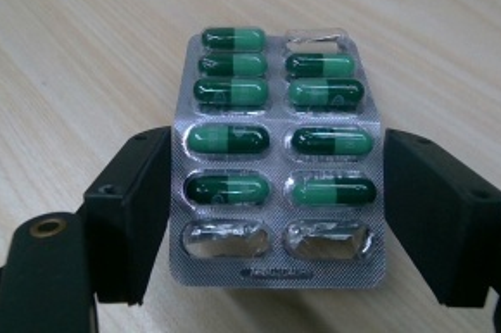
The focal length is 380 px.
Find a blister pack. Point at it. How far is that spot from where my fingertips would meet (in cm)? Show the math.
Where the fingertips would meet: at (269, 147), depth ≈ 11.2 cm
Blister pack: at (275, 152), depth ≈ 8.4 cm
Forward = object depth - fingertip depth = 8.4 - 11.2 = -2.8 cm
Right of the fingertips ≈ -0.1 cm
Down from the fingertips ≈ 0.0 cm
Total distance = sqrt(forward^2 + right^2 + down^2) = sqrt((-2.8)^2 + (-0.1)^2 + 0.0^2) = 2.8 cm
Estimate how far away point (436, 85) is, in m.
0.14
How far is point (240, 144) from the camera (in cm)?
8.2
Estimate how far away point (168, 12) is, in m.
0.16
